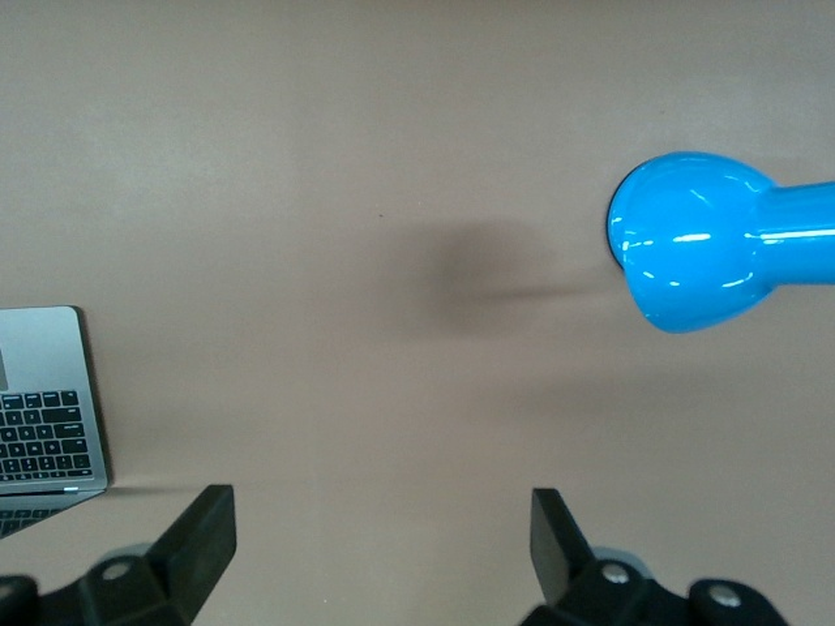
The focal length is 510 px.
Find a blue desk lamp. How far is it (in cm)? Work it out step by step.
Position in the image: (690, 243)
Endpoints: (720, 157), (720, 321)
Span in the image = 321 - 157 = 164 px
True span ~ 9.9 cm
Depth = focal length * true span / span in the image = 510 * 9.9 / 164 = 30.8 cm
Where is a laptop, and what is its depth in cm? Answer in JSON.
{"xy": [47, 390], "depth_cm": 54.2}
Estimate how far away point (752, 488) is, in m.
0.60
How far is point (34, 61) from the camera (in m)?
0.49
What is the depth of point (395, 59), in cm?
50.3
